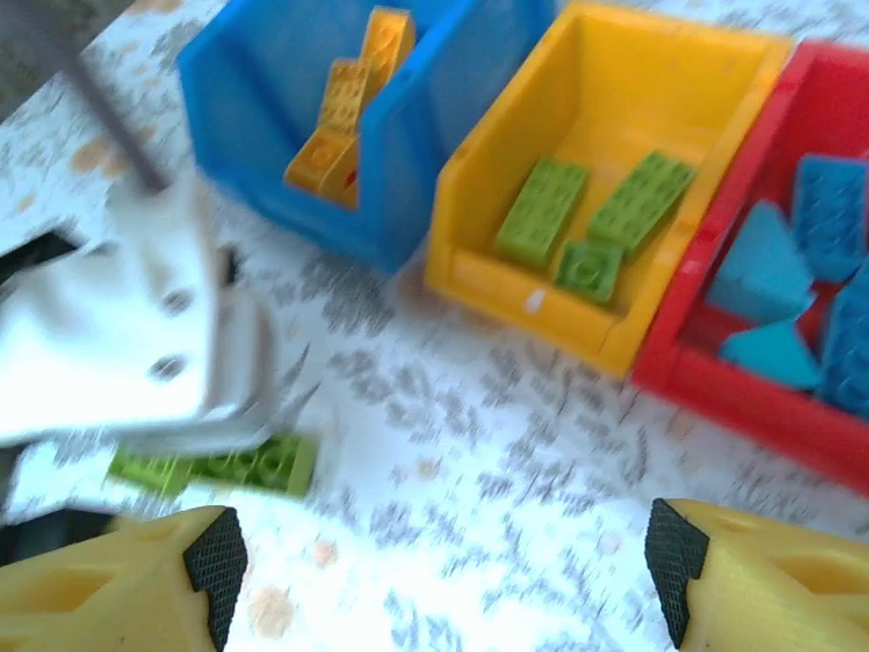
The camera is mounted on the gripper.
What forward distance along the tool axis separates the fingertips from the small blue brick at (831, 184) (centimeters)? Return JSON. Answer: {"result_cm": 20.8}
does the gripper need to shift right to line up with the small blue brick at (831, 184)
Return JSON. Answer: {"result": true}
